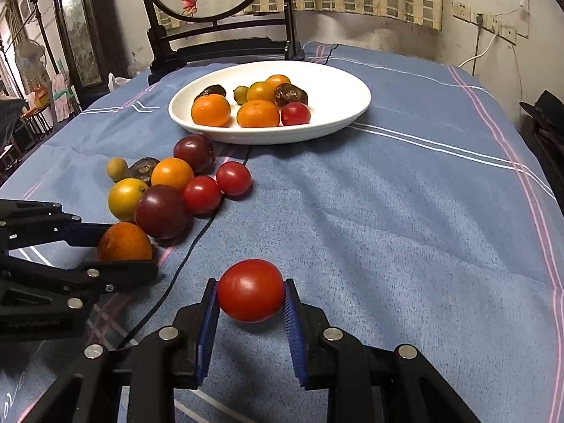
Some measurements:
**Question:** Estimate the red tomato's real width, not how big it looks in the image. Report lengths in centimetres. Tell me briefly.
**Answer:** To grasp the red tomato, the gripper must open about 2.9 centimeters.

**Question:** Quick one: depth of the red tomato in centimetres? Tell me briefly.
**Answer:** The camera is separated from the red tomato by 10.1 centimeters.

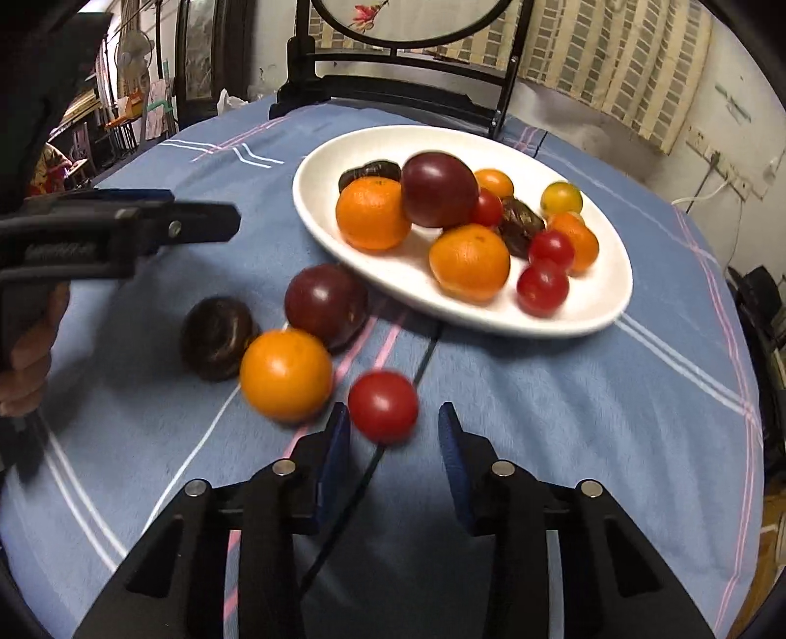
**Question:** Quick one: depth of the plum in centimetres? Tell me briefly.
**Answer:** The camera is separated from the plum by 11.9 centimeters.

